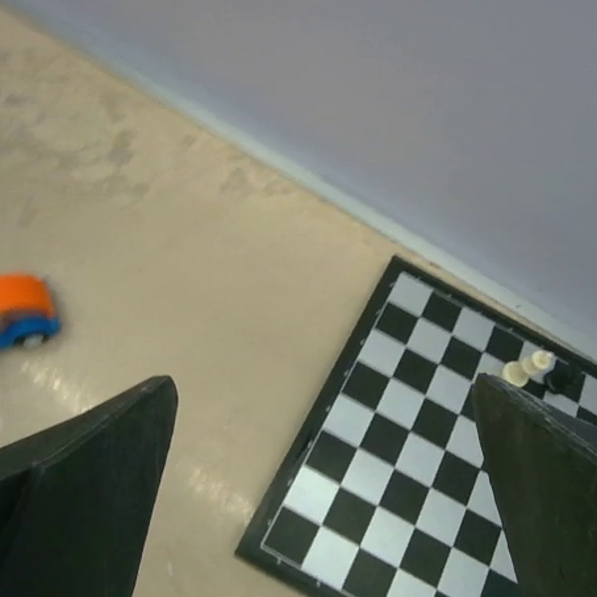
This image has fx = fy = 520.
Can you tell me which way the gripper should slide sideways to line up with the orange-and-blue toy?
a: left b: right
a: left
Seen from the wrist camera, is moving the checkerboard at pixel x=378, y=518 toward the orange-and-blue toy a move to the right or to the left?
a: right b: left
b: left
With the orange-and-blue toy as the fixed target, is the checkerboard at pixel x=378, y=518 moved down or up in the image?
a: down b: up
b: up
